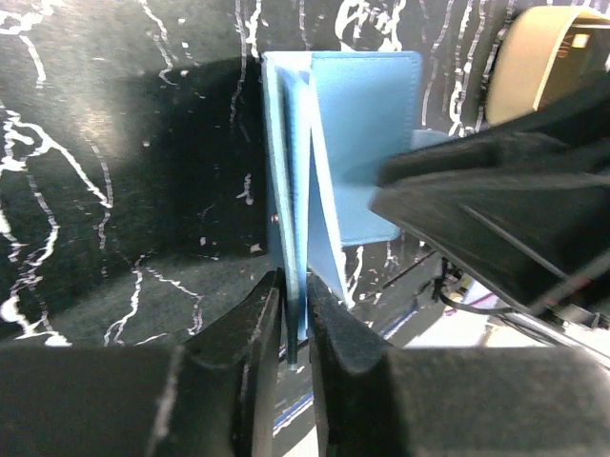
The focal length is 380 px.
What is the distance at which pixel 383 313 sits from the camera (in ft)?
1.18

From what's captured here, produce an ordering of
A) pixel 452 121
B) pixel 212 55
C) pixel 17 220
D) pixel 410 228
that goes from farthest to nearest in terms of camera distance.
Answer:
pixel 452 121 > pixel 410 228 > pixel 212 55 > pixel 17 220

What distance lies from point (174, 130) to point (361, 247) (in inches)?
6.78

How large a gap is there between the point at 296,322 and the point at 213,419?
7.5cm

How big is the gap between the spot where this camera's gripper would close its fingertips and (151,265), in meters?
0.06

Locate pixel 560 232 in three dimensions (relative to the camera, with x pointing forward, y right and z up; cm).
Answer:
(14.0, 10.0, -0.1)

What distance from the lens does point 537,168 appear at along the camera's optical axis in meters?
0.13

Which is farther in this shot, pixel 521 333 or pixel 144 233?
pixel 521 333

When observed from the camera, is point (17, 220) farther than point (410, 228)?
No

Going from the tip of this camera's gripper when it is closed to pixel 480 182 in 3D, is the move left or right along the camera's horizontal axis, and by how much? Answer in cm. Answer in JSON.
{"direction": "right", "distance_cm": 7.0}

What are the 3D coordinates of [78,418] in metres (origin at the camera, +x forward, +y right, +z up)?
(0.030, -0.018, -0.015)

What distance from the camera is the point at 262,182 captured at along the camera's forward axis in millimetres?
183

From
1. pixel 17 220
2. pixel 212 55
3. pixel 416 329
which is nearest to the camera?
pixel 17 220

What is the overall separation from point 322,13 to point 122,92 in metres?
0.10

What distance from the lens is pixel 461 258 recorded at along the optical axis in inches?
6.31

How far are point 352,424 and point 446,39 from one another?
0.869 ft

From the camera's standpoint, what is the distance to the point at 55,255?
129 millimetres

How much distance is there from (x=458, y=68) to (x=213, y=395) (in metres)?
0.29

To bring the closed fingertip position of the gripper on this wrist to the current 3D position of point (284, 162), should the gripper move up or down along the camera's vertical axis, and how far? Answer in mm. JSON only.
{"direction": "up", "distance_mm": 38}

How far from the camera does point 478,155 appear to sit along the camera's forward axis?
0.16m

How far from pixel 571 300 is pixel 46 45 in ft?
0.67

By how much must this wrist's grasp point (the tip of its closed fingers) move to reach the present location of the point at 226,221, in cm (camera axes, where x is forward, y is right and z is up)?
(2.8, -3.2, 2.4)

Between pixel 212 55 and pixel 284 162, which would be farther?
pixel 212 55

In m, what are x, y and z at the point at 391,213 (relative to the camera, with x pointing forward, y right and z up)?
(0.161, 0.040, 0.007)

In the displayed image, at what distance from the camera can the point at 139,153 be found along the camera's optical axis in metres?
0.14

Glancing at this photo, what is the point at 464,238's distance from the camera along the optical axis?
0.16 m

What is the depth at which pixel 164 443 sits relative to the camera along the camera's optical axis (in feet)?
0.11
